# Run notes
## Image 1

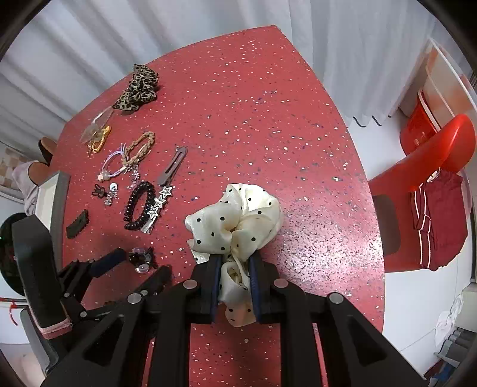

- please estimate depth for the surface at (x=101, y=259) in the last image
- 15.0 centimetres
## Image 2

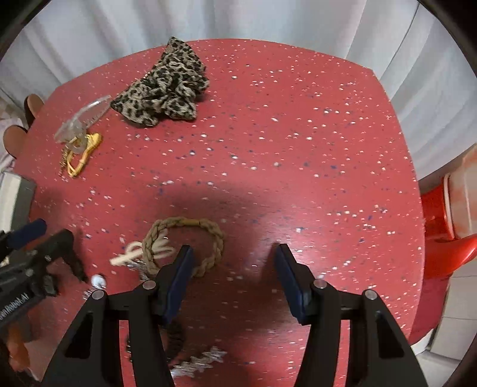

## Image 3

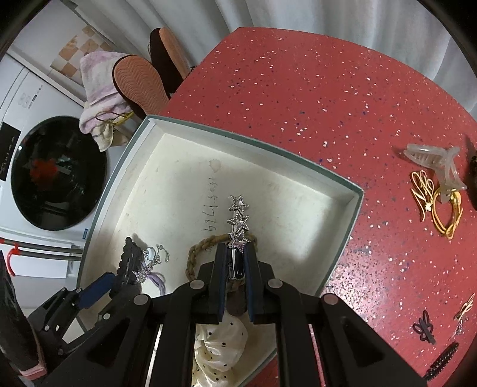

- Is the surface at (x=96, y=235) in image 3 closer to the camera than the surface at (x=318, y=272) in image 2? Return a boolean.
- false
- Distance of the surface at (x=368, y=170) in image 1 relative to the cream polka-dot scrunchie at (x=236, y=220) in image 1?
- 85.9 centimetres
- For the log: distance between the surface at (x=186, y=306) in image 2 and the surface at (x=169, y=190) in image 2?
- 8.8 centimetres
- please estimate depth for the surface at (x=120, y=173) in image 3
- 16.6 centimetres
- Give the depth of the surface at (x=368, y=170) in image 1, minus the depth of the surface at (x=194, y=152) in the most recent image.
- 50.8 centimetres
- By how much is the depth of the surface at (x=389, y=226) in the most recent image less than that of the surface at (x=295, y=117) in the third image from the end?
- 8.8 centimetres
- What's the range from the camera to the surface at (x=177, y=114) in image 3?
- 19.4 centimetres
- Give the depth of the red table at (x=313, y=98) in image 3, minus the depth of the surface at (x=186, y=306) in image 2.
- 3.6 centimetres
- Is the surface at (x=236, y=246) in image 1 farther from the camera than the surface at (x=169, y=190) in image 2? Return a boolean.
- false
